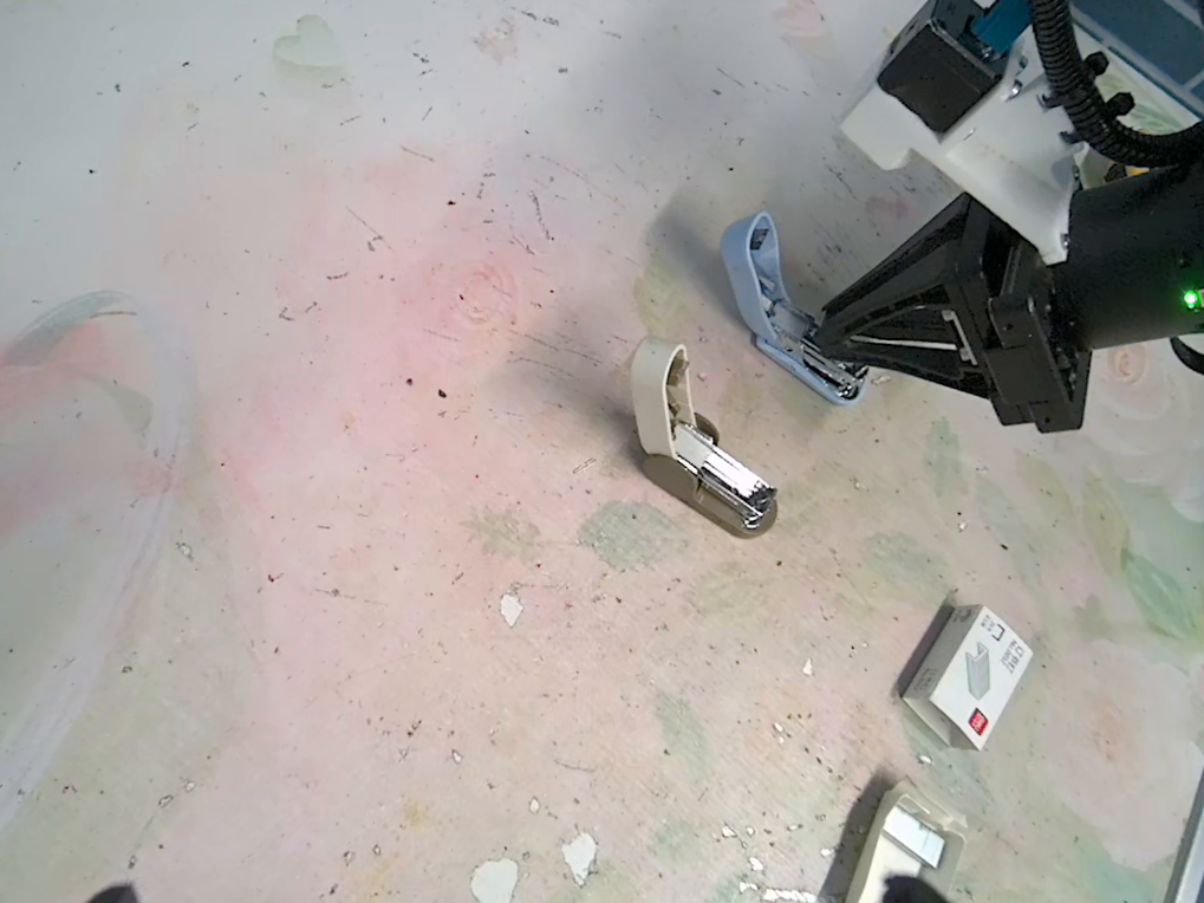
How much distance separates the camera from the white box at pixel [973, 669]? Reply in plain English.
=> It's 35.3 cm away.
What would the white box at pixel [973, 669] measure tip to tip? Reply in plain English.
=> It's about 5.9 cm long.
